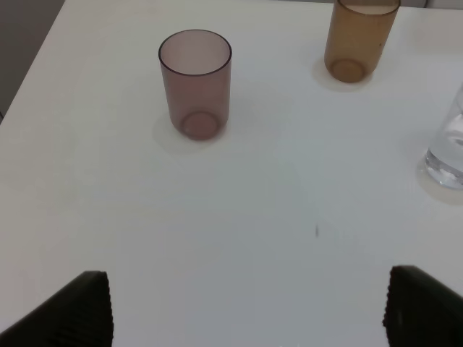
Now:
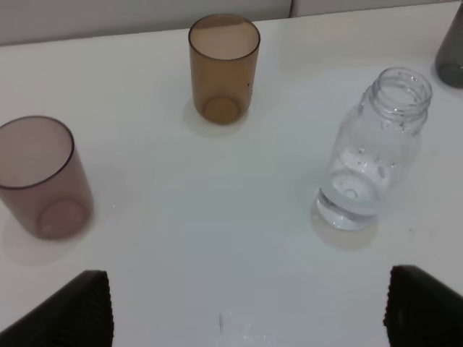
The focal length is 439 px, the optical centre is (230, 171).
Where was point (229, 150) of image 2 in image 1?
[349, 104]
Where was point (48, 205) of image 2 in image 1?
[198, 103]
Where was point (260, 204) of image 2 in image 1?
[370, 151]
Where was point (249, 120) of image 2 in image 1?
[371, 83]
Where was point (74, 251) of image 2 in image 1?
[204, 154]
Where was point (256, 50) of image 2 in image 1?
[395, 12]
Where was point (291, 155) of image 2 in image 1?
[407, 118]
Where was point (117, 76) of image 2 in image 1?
[259, 32]
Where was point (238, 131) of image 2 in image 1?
[359, 90]
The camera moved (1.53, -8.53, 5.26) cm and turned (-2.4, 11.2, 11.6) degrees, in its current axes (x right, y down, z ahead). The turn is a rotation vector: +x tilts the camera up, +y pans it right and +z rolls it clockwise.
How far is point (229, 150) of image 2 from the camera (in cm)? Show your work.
In image 1: (349, 104)
Lens distortion: small
Corrected for the turn = (349, 104) rotated by (2.4, -11.2, -11.6) degrees = (244, 74)
Shift in y = 74 - 150 = -76 px
Pixels from centre = 74 - 171 = -97 px
Depth = (focal length * move down - pixels from centre * move ahead) / shift = (439 * (-8.53) - (-97) * 5.26) / (-76) = (-3744.67 - (-510.22)) / (-76) = -3234.45 / (-76) = 42.6 cm
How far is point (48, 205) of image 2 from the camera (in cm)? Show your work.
In image 1: (198, 103)
Lens distortion: small
Corrected for the turn = (198, 103) rotated by (2.4, -11.2, -11.6) degrees = (94, 98)
Shift in y = 98 - 205 = -107 px
Pixels from centre = 98 - 171 = -73 px
Depth = (focal length * move down - pixels from centre * move ahead) / shift = (439 * (-8.53) - (-73) * 5.26) / (-107) = (-3744.67 - (-383.98)) / (-107) = -3360.69 / (-107) = 31.4 cm
